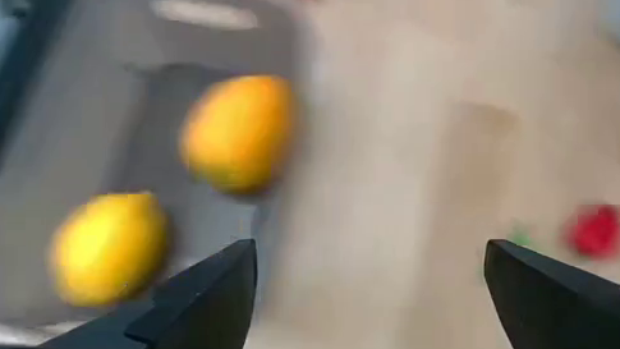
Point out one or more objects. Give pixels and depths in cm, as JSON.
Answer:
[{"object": "yellow lemon", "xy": [110, 248], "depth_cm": 22.6}, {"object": "orange fruit", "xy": [238, 131], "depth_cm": 23.1}]

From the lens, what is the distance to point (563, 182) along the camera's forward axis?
266mm

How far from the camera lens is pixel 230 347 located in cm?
8.7

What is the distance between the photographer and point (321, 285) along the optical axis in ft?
0.850

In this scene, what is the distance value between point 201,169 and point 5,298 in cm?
11.2

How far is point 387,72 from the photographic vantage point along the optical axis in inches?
11.65

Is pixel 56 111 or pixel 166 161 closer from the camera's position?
pixel 56 111

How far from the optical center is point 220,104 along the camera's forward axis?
9.21 inches

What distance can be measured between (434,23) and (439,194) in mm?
130

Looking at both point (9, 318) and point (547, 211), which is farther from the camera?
point (547, 211)

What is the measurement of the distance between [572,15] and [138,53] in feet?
1.030

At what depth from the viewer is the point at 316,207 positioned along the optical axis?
0.272m

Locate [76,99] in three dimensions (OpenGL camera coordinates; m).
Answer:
(-0.142, 0.046, -0.262)

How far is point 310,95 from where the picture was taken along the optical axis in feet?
0.967

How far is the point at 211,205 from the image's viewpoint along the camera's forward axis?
0.277 metres

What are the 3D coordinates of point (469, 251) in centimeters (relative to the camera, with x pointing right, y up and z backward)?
(10.3, -4.9, -25.8)

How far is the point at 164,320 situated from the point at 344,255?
8.07 inches

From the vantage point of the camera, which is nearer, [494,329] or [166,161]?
[494,329]
